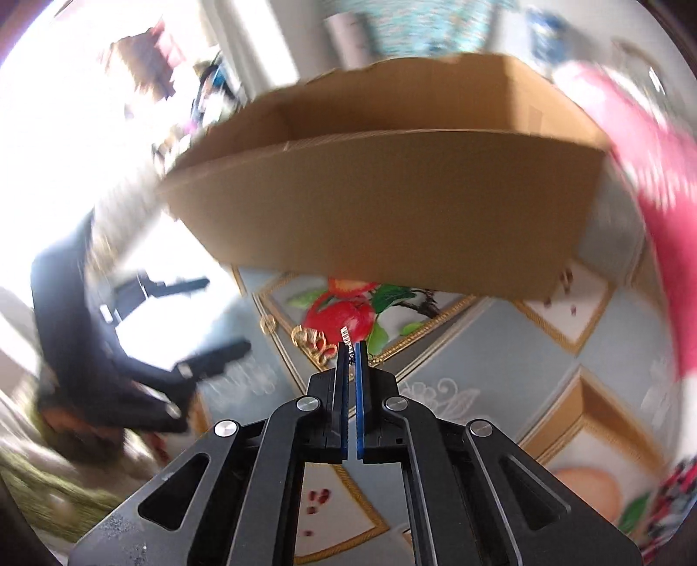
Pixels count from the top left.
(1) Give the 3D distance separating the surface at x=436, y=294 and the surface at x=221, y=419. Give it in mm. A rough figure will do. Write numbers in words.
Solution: one hundred eighty-four millimetres
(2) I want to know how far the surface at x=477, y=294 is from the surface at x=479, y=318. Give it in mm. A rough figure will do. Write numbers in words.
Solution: seventeen millimetres
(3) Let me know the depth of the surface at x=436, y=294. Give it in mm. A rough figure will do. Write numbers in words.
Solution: one hundred eighty millimetres
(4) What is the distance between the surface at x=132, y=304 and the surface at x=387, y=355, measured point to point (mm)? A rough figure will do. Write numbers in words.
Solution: one hundred eighty-seven millimetres
